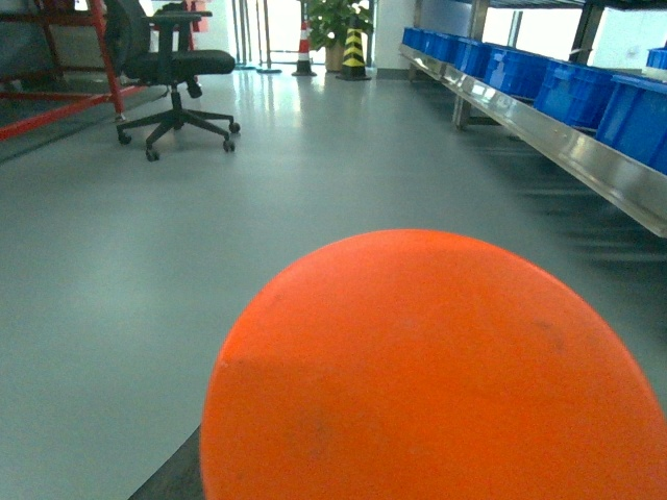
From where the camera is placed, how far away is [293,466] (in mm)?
70

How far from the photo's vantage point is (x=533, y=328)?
8.3 centimetres

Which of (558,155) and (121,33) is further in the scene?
(121,33)

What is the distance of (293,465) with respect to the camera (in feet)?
0.230

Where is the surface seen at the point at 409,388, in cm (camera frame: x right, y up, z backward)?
(1.2, -2.3, -7.5)

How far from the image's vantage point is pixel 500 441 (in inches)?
2.73

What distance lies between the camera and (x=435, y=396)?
2.90 inches

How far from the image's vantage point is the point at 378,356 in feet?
0.258

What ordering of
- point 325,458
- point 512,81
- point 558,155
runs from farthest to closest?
point 512,81 → point 558,155 → point 325,458

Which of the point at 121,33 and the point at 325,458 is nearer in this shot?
the point at 325,458

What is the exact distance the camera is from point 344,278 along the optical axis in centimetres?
9.4

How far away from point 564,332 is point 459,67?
248.4cm

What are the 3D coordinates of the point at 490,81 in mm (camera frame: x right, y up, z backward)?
(634, 760, -1799)

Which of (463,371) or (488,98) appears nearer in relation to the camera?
(463,371)

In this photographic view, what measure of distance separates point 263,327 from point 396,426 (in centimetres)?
3.3

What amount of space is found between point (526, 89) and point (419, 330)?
182.8 centimetres

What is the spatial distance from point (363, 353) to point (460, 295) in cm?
2.5

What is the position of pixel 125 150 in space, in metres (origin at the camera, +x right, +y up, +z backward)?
(-1.124, 0.553, -2.148)

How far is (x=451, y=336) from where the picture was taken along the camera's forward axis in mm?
81

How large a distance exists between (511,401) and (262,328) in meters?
0.049

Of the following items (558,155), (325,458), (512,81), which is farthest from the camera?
(512,81)

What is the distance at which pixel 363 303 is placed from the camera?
3.44 inches
